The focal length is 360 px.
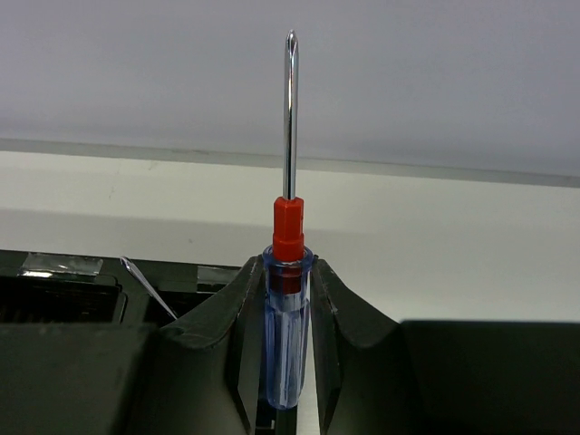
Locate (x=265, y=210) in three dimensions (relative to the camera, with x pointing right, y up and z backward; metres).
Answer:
(-0.021, 0.006, -0.368)

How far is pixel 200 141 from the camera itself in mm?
398

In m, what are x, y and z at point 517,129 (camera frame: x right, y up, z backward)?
(0.229, 0.086, -0.350)

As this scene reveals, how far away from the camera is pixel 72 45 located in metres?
0.289

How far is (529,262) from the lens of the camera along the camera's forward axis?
35.2cm

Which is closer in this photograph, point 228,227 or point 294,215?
point 294,215

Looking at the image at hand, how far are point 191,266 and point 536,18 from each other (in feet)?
0.950

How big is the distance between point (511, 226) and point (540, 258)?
0.134ft

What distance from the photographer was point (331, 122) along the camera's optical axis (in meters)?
0.359

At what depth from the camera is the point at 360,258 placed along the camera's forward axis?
13.68 inches

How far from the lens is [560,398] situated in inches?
1.14

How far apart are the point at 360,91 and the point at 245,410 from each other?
0.985ft

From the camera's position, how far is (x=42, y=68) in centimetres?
31.2

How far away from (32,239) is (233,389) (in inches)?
14.66

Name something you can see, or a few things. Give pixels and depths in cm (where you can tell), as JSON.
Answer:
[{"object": "thin metal shaft", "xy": [149, 290], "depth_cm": 19.5}, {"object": "clear-blue screwdriver", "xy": [287, 336]}]

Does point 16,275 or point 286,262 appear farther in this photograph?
point 16,275

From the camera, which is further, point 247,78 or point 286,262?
point 247,78

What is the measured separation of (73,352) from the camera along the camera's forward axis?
32mm
